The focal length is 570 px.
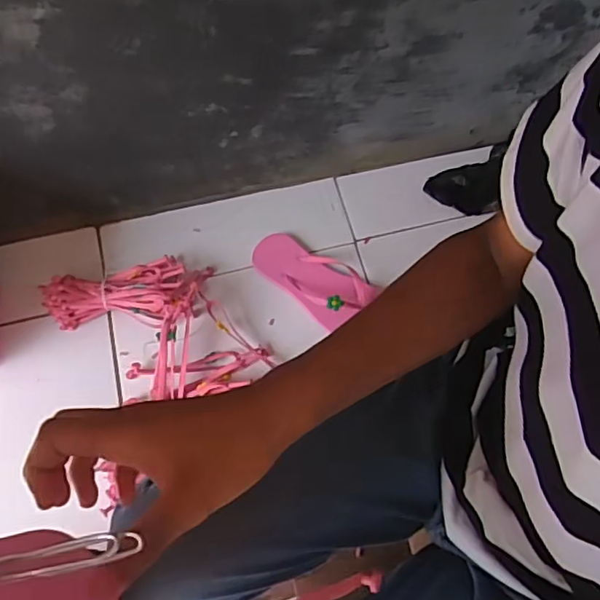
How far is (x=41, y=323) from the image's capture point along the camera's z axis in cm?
84.9

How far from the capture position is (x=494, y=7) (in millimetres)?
699

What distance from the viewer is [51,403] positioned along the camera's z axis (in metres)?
0.837

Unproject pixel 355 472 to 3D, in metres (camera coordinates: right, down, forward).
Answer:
(0.046, 0.141, 0.462)

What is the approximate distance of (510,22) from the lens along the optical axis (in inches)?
28.58

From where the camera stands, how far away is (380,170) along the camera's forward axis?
936mm

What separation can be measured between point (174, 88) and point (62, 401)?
1.571ft

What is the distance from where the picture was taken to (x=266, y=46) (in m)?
0.682

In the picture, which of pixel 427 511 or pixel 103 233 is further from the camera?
pixel 103 233

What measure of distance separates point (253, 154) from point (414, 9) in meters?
0.297

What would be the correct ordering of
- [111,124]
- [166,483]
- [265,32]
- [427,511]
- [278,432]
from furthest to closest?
1. [111,124]
2. [265,32]
3. [427,511]
4. [278,432]
5. [166,483]

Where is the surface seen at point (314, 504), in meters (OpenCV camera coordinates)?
(0.012, 0.163, 0.452)

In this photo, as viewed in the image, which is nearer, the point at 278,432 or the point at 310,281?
the point at 278,432

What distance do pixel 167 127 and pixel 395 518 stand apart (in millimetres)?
562

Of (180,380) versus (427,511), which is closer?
(427,511)

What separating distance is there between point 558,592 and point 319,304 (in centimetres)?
45.5

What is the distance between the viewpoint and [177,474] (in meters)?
0.294

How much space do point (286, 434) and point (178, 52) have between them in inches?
20.24

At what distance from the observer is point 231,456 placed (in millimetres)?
305

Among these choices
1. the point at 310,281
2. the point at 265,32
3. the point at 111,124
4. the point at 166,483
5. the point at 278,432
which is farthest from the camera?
the point at 310,281

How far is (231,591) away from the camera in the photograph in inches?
16.82

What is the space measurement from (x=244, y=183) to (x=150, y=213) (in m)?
0.158

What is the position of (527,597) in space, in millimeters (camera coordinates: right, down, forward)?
(181, 237, 451)
